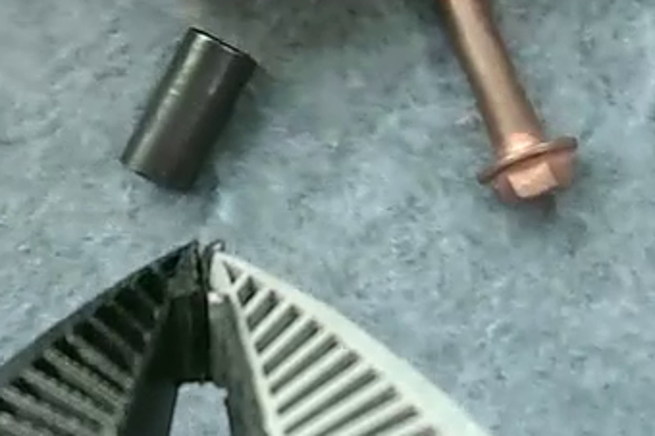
Teleop here, how wide is the loose black sleeve so I can set the jaws?
Answer: Approx. 1.8cm.
What is the maximum extent of the loose black sleeve?
Answer: Approx. 3.4cm.
Give the 3D distance separating the loose black sleeve at pixel (189, 109) and the bare copper bolt at pixel (478, 47).
Answer: Approx. 6.3cm.
